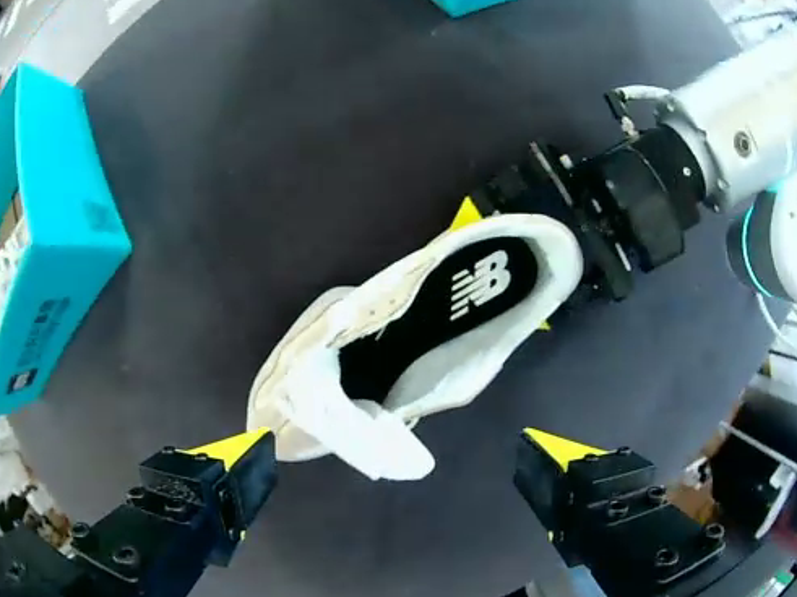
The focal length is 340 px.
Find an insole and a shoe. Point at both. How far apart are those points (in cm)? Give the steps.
Insole: at (486, 279), depth ≈ 25.1 cm
Shoe: at (398, 349), depth ≈ 27.0 cm
Offset in the image plane ≈ 8.5 cm
Depth offset = 27.0 - 25.1 = 1.9 cm
Distance = sqrt(offset in the image plane^2 + depth offset^2) = sqrt(8.5^2 + 1.9^2) = 8.7 cm
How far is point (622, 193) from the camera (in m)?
0.139
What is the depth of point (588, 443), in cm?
31.7
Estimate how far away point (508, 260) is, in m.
0.246
